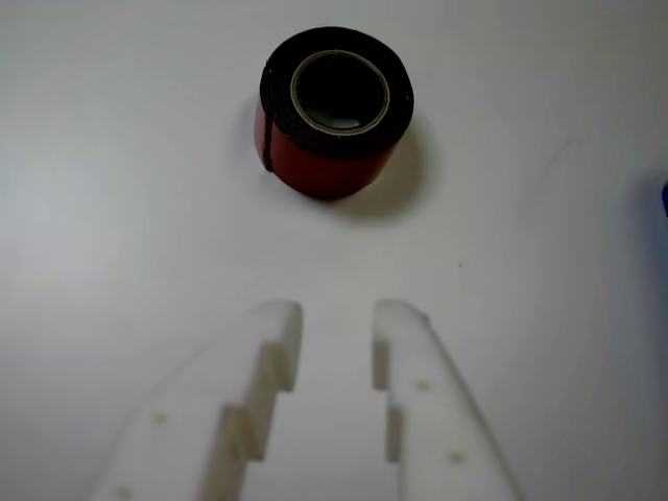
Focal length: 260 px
camera range to point column 477, row 282 = 23.1 cm
point column 330, row 229 ↔ point column 343, row 207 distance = 2.4 cm
camera-to-point column 330, row 229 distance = 22.4 cm
